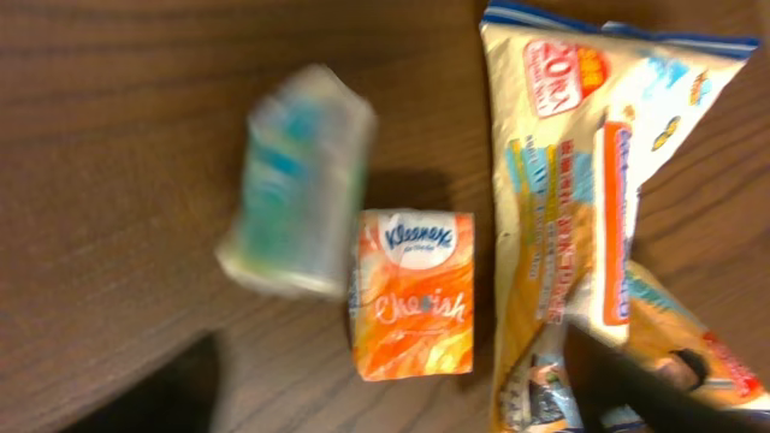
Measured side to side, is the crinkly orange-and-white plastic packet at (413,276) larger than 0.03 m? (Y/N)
Y
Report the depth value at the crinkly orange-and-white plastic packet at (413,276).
About 16.9 cm
